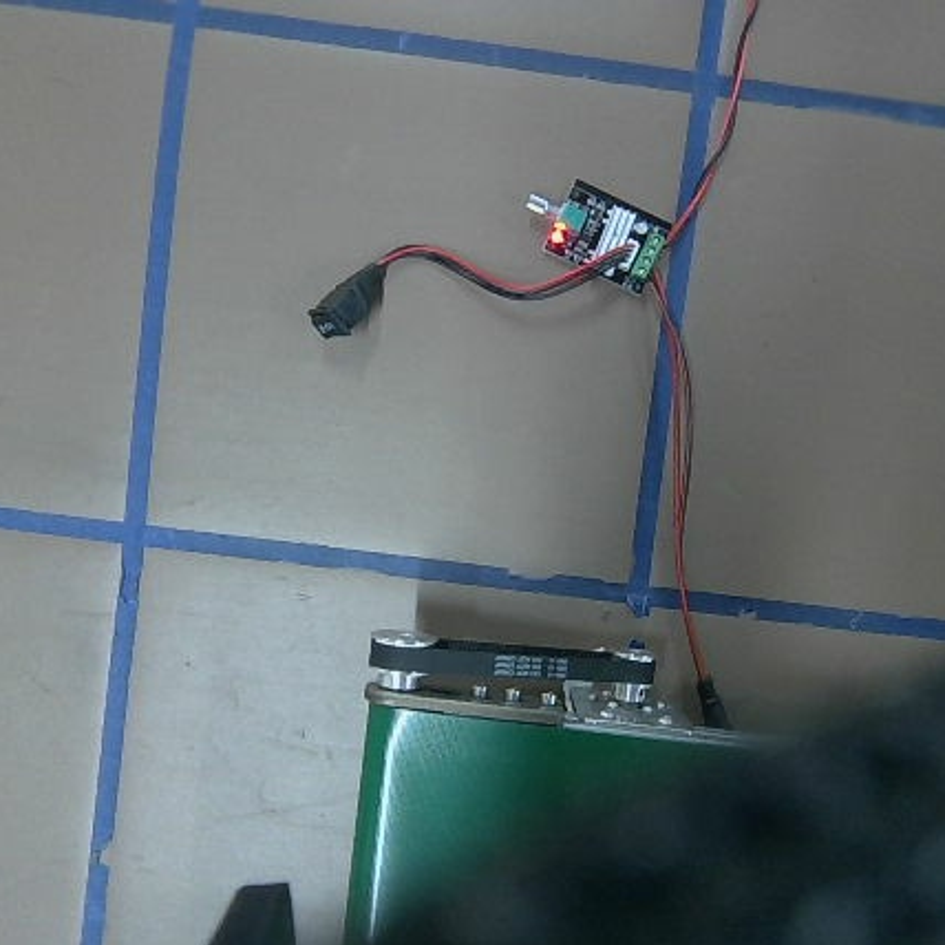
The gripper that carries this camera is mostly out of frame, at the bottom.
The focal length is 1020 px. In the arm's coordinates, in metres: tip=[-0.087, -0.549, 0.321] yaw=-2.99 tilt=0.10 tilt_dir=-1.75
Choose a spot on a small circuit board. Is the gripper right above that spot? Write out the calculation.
Small circuit board: at (592, 221)
Going straight down, the gripper lands at: (597, 901)
Offset right in the image ~ 0.032 m
Offset up in the image ~ 0.193 m
Image right, in the arm's axes = (cos(yaw), sin(yaw)) = (cos(-2.99), sin(-2.99)) = (-0.989, -0.151)
Image up, in the arm's axes = (-sin(yaw), cos(yaw)) = (0.151, -0.989)
Move = offset right * image right + offset up * image up = 0.032 * (-0.989, -0.151) + 0.193 * (0.151, -0.989) = (-0.003, -0.196) m
Goal = tip + move = (-0.087, -0.549) + (-0.003, -0.196) = (-0.090, -0.745) m
Distance to move = sqrt((-0.003)**2 + (-0.196)**2) = 0.196 m
Lined up (within 0.02 m)? 0.196 >= 0.02, so no
